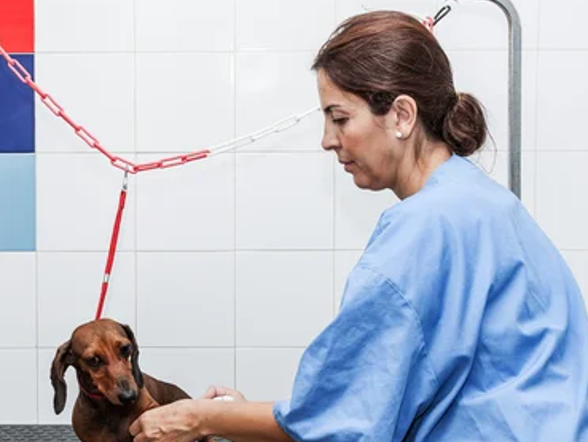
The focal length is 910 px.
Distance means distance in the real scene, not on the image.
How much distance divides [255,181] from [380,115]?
1028 mm

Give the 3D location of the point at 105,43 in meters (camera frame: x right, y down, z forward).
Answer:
(-0.47, -0.45, 2.27)

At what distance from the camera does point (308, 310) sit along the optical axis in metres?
2.34

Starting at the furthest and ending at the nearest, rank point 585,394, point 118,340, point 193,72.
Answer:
point 193,72 > point 118,340 > point 585,394

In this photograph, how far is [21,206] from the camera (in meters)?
2.27

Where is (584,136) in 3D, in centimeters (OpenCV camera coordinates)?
(73, -21, 236)

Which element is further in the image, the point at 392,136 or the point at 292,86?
the point at 292,86

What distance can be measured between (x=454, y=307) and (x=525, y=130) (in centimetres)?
131

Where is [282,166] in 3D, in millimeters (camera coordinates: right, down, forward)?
(-29, -137, 2317)

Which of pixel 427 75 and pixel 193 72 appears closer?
pixel 427 75

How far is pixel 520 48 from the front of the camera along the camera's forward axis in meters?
2.01

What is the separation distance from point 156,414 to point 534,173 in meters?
1.35

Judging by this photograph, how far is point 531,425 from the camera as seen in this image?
1.13 m

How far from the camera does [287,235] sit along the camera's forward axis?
2328 mm

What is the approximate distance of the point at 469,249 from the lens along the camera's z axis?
117 centimetres

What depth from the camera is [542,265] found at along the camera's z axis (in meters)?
1.21

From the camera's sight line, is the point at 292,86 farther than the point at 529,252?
Yes

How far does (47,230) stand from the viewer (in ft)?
7.47

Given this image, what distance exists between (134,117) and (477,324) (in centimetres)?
136

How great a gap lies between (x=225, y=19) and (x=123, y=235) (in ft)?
1.97

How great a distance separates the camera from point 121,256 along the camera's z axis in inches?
90.2

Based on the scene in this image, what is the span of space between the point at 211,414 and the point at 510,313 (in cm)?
45

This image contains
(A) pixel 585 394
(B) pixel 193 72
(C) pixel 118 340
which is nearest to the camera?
(A) pixel 585 394
